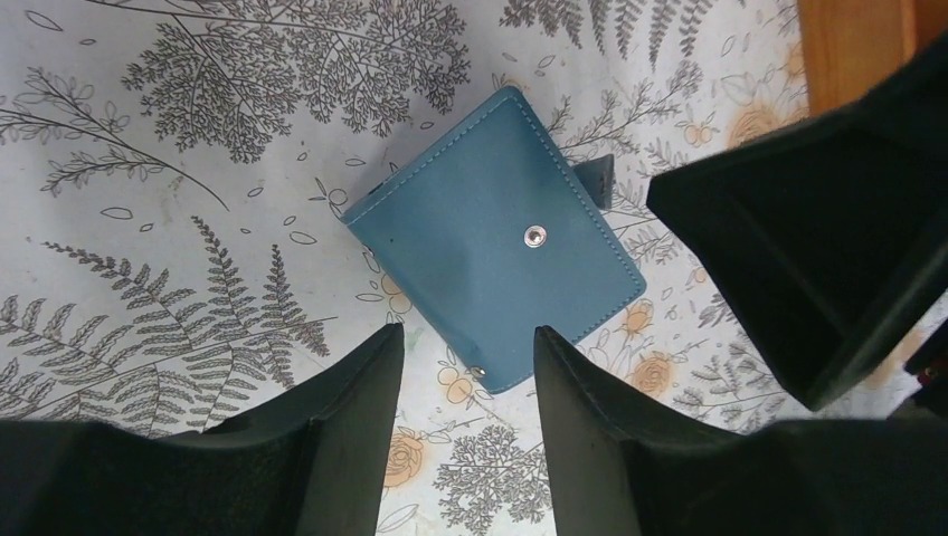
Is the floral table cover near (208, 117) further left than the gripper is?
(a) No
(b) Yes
(b) Yes
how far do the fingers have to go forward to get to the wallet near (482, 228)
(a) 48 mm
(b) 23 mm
(a) 48 mm
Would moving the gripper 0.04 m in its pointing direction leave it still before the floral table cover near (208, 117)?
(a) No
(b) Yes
(b) Yes
